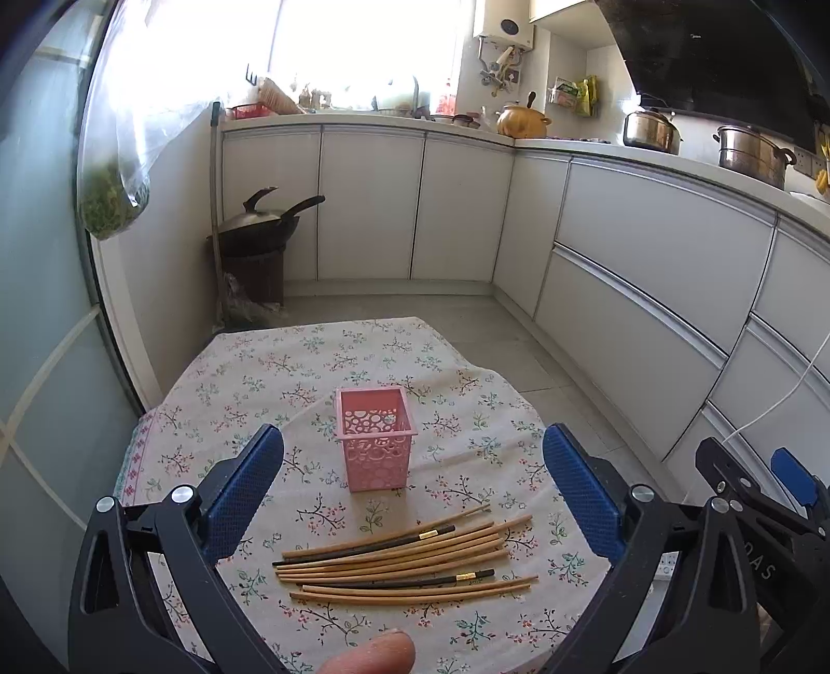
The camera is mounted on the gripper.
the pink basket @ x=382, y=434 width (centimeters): 6.8
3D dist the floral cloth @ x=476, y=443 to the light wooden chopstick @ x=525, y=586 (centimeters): 20.7
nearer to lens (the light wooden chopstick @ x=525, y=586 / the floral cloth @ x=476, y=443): light wooden chopstick
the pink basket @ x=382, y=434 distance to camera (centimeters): 29.0
